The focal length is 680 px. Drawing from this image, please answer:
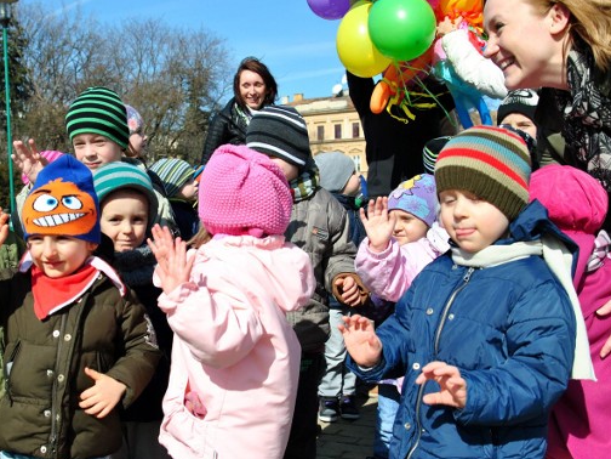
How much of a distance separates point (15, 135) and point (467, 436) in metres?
31.2

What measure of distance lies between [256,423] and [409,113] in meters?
2.82

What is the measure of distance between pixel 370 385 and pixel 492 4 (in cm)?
474

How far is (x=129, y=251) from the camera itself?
312cm

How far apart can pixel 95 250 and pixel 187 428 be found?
2.95 ft

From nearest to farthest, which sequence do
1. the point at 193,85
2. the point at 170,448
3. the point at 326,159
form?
the point at 170,448 → the point at 326,159 → the point at 193,85

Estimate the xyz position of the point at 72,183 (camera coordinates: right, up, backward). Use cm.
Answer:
(-92, 18, -266)

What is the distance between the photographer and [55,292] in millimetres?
2571

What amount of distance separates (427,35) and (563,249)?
2443 mm

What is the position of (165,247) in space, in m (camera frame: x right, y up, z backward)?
(-0.45, -0.06, -2.17)

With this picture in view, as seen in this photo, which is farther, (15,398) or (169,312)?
(15,398)

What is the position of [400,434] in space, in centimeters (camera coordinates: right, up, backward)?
(31, -67, -222)

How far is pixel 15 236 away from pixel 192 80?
32706mm

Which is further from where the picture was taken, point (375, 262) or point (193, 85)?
point (193, 85)

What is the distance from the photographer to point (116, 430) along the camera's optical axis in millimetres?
2624

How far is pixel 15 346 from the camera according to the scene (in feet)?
8.34

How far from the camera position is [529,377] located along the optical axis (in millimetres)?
1895

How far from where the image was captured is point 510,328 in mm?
2017

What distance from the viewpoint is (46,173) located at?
2690mm

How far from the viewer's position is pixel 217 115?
495cm

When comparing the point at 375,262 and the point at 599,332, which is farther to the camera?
the point at 375,262

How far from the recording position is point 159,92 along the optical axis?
33076 millimetres

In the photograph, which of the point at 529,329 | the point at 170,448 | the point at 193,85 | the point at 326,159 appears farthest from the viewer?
the point at 193,85
